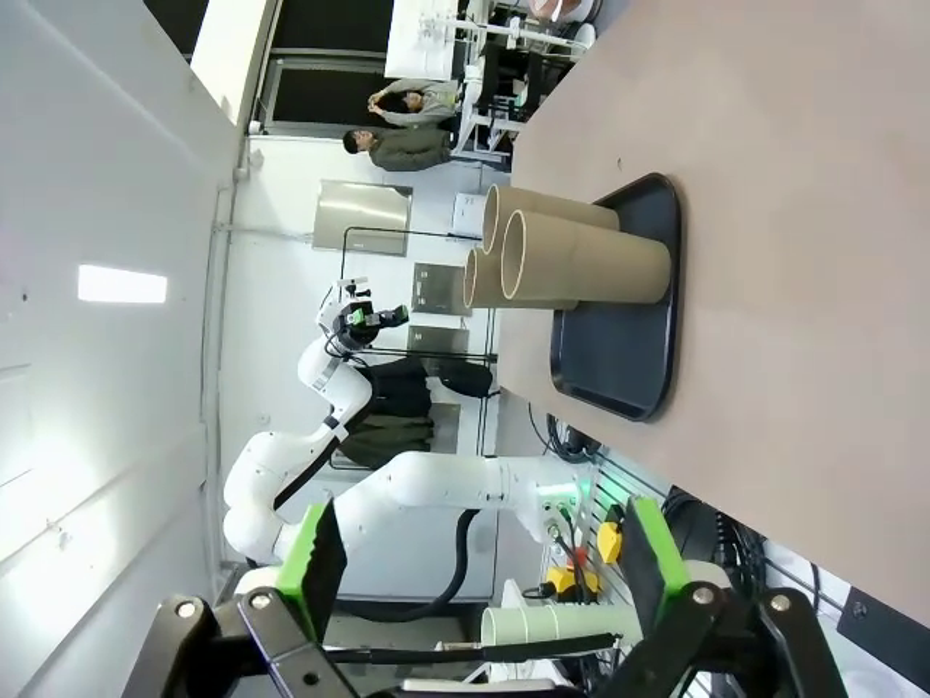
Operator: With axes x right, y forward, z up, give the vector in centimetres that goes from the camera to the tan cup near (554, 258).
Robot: (7.7, 46.1, 10.0)
